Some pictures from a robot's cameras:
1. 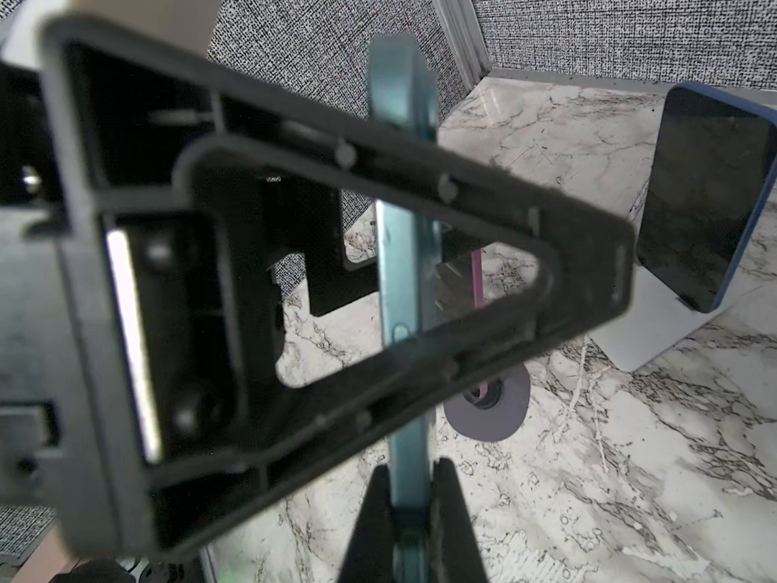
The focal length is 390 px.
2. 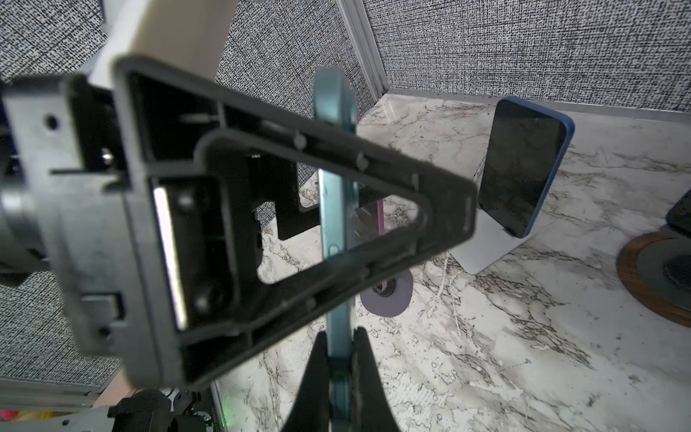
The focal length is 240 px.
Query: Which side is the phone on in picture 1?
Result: right
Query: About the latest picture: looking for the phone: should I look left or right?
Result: right
